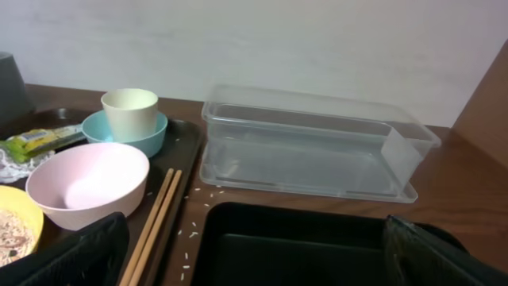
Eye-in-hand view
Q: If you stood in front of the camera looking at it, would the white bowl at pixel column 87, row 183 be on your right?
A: yes
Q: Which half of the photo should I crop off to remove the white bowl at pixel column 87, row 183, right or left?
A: left
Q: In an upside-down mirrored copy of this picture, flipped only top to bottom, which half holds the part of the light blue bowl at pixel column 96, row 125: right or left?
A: left
